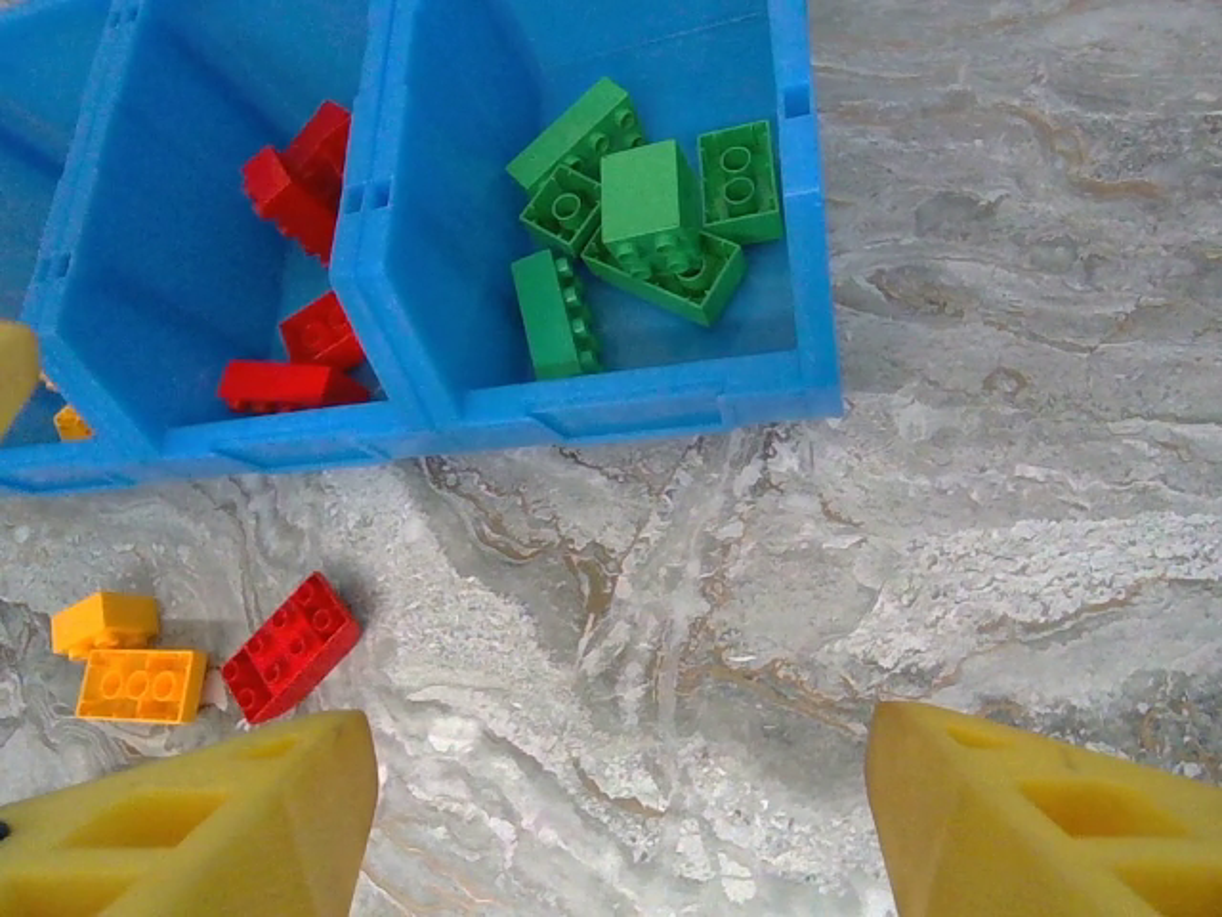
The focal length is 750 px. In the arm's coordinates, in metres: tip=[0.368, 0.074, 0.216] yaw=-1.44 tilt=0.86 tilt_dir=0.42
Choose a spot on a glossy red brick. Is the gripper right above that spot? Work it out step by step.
Glossy red brick: at (319, 335)
Going straight down, the gripper lands at: (789, 743)
Gap right in the picture ≈ -0.207 m
Gap up in the picture ≈ 0.192 m
Picture right, in the arm's axes = (cos(yaw), sin(yaw)) = (cos(-1.44), sin(-1.44)) = (0.130, -0.991)
Picture up, in the arm's axes = (-sin(yaw), cos(yaw)) = (0.991, 0.130)
Move = gap right × picture right + gap up × picture up = -0.207 × (0.130, -0.991) + 0.192 × (0.991, 0.130) = (0.163, 0.230) m
New position = tip + move = (0.368, 0.074) + (0.163, 0.230) = (0.531, 0.304) m
Length of the move = √(0.163² + 0.230²) = 0.282 m
Lined up (within 0.02 m)? 0.282 ≥ 0.02, so no
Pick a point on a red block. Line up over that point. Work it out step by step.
Red block: at (312, 631)
Going straight down, the gripper lands at: (789, 743)
Gap right in the picture ≈ -0.198 m
Gap up in the picture ≈ 0.048 m
Picture right, in the arm's axes = (cos(yaw), sin(yaw)) = (cos(-1.44), sin(-1.44)) = (0.130, -0.991)
Picture up, in the arm's axes = (-sin(yaw), cos(yaw)) = (0.991, 0.130)
Move = gap right × picture right + gap up × picture up = -0.198 × (0.130, -0.991) + 0.048 × (0.991, 0.130) = (0.022, 0.202) m
New position = tip + move = (0.368, 0.074) + (0.022, 0.202) = (0.390, 0.276) m
Length of the move = √(0.022² + 0.202²) = 0.203 m
Lined up already (within 0.02 m)? 0.203 ≥ 0.02, so no
